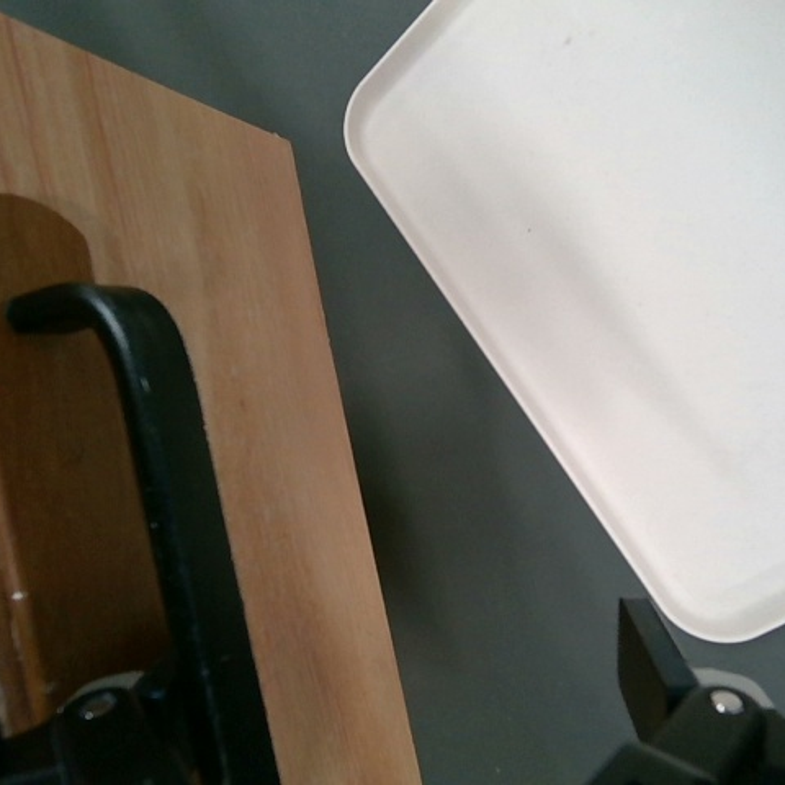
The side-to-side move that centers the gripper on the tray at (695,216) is 0.128 meters to the right.
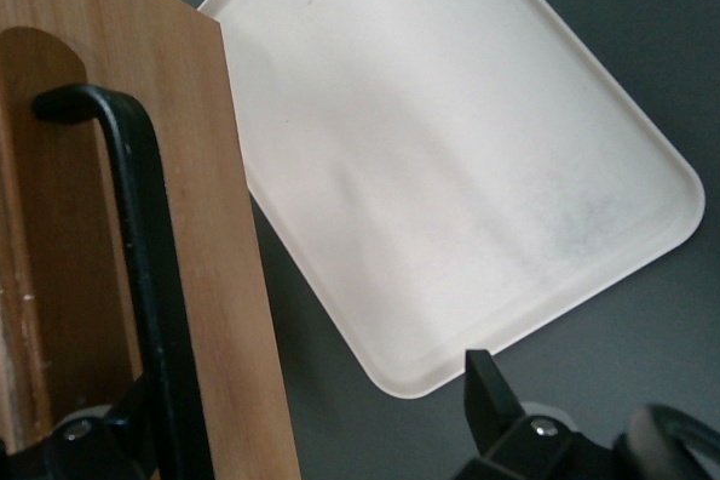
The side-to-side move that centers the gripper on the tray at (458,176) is 0.089 meters to the right.
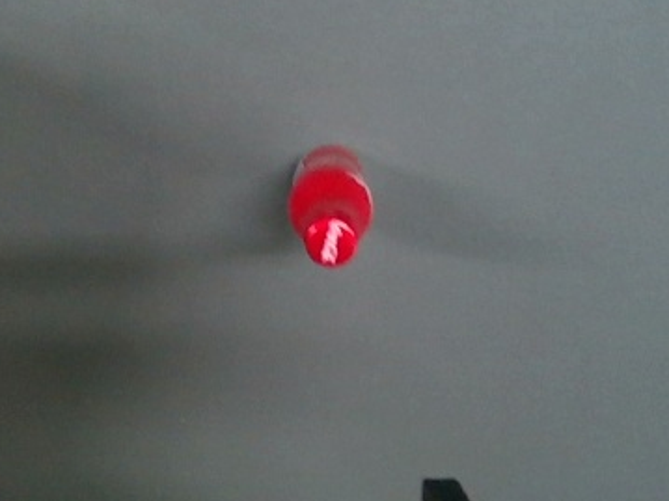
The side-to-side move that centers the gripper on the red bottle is 0.055 meters to the right.
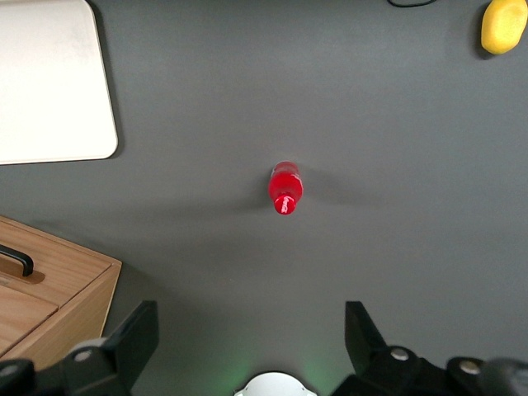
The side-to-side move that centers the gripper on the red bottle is 0.031 meters to the right.
